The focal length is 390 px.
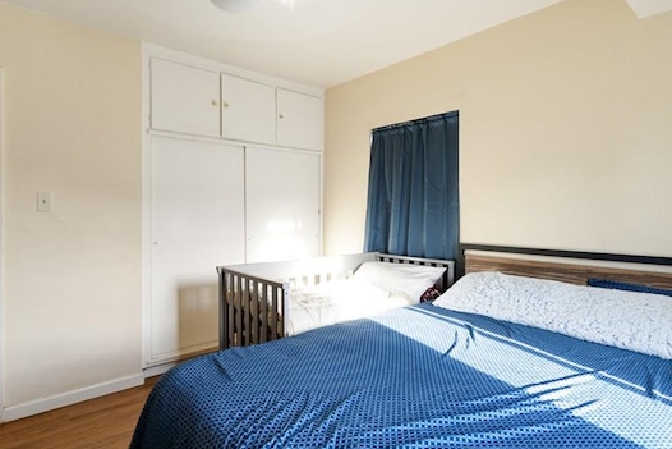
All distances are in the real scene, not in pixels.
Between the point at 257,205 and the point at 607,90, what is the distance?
2.54 metres

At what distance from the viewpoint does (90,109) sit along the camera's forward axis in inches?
97.4

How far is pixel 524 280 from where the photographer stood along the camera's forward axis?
213 centimetres

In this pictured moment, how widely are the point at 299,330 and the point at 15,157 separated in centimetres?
194

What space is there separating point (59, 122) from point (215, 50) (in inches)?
45.0

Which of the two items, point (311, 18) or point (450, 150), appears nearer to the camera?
point (311, 18)

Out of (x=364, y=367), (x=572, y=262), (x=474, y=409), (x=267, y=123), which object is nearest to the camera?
(x=474, y=409)

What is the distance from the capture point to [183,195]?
2925 mm

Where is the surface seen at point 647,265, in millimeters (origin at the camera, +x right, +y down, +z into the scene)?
(1539, 201, 1942)

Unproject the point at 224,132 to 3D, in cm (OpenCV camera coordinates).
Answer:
(-90, -74, 309)

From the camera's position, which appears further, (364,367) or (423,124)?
(423,124)

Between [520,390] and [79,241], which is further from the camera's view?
[79,241]

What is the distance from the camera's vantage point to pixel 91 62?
2475 mm

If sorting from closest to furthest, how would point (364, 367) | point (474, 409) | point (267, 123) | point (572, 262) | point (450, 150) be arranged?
point (474, 409) < point (364, 367) < point (572, 262) < point (450, 150) < point (267, 123)

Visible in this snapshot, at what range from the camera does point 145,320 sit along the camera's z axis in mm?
2753

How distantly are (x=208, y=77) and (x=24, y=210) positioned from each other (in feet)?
5.09

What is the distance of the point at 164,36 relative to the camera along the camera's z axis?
2.59 m

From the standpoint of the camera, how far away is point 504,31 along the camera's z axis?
8.02 ft

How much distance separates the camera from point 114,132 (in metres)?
2.58

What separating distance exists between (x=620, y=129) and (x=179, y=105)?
280 cm

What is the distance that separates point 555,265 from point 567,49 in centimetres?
122

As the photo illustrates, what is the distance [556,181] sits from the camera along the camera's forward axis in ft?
7.38

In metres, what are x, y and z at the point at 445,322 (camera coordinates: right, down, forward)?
(0.55, 0.50, 1.97)
